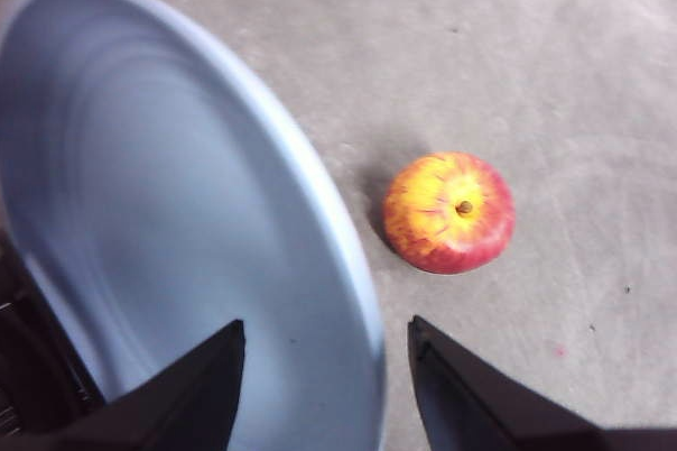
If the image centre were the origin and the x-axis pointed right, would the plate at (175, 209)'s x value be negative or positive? negative
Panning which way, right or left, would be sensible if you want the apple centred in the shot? right
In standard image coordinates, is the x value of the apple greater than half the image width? yes
